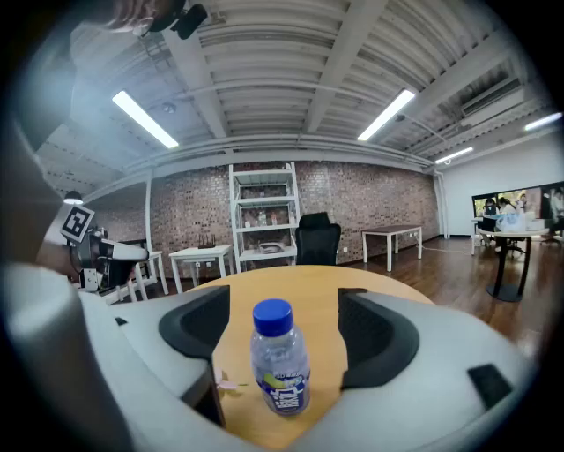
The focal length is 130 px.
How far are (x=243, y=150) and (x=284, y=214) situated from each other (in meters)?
1.527

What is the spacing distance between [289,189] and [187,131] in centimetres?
221.8

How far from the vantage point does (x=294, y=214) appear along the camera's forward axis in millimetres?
2221

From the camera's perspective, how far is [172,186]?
225.0 centimetres

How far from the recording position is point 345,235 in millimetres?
2585

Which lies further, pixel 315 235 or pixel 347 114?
pixel 347 114

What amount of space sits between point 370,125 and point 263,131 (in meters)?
1.872

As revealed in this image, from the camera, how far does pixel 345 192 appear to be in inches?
102.29

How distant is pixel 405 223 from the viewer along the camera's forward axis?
279.8 cm

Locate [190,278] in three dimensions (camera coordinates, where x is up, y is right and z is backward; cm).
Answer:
(-105.7, -179.4, -221.1)

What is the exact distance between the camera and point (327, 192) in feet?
8.372

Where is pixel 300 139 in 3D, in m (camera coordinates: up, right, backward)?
(1.505, 0.328, -2.100)

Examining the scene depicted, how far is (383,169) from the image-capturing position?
2759mm

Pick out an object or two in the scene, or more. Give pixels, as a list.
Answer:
- bottle (279, 360)

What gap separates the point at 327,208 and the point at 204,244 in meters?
2.455

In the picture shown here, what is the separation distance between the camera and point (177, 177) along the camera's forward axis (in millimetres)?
2267

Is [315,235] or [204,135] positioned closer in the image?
[315,235]

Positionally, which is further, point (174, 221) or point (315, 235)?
point (174, 221)
